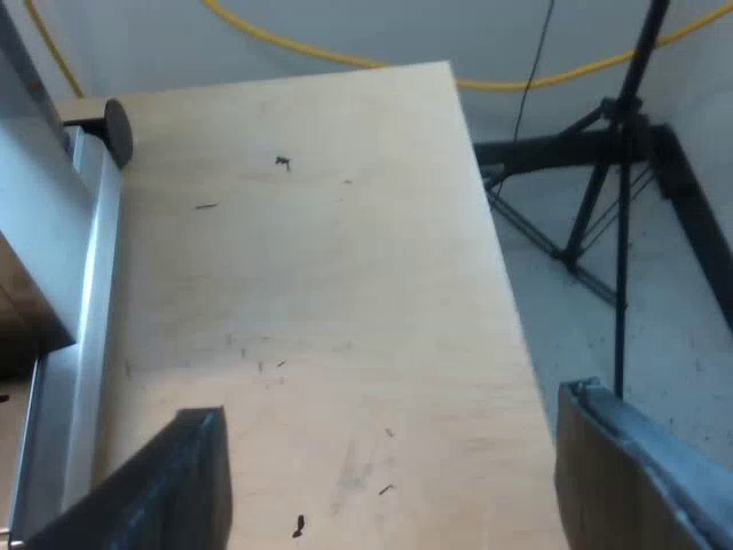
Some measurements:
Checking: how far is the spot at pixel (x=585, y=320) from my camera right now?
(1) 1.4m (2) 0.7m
1
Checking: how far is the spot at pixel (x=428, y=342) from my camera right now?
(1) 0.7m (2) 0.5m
2
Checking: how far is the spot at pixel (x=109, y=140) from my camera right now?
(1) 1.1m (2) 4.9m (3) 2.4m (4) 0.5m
4
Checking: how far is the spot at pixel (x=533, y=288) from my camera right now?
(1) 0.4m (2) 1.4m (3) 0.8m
2
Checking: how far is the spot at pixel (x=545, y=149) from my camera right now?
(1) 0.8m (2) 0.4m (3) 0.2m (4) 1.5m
4
